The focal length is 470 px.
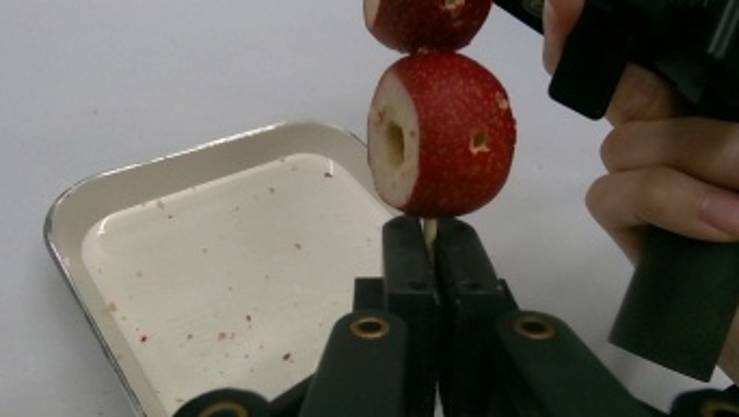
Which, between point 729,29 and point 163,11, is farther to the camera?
point 163,11

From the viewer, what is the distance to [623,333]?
0.394ft

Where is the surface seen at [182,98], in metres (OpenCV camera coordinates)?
(-0.108, -0.064, 0.276)

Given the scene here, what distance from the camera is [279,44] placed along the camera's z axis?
347 mm

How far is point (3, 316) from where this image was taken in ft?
0.546

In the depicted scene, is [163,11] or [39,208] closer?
[39,208]

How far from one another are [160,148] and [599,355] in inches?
9.47

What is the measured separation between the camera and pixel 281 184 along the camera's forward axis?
0.793 ft

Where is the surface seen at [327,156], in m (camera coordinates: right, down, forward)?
(-0.023, -0.029, 0.264)

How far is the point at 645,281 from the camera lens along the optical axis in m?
0.119

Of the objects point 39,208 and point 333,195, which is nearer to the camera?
point 39,208

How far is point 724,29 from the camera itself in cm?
11.5

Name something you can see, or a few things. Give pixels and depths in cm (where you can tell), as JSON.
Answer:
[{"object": "small white enamel tray", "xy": [232, 271], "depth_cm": 19.9}, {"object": "thin wooden skewer", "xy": [431, 227]}, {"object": "cored red hawthorn fruit", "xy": [441, 132]}]

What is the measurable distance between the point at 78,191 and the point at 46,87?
0.103 metres

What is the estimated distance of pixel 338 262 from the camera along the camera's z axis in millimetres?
216

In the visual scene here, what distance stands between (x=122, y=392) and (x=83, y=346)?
0.076ft

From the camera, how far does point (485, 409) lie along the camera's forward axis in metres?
0.077

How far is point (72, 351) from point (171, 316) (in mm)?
34
